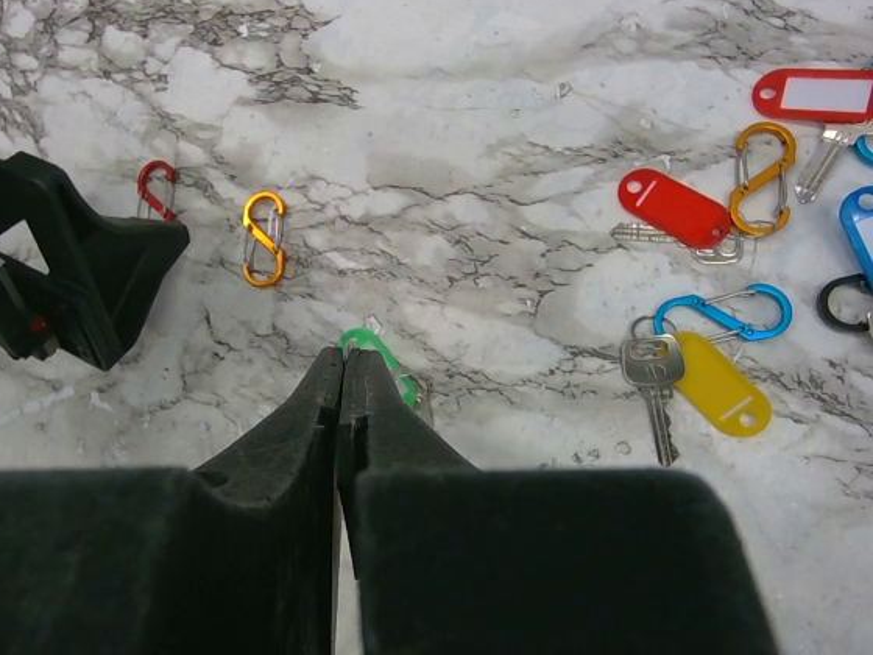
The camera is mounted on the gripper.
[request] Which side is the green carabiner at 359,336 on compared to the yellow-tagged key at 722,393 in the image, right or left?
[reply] left
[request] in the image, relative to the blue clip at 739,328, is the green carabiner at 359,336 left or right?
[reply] left
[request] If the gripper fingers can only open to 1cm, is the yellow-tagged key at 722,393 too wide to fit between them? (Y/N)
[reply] Y
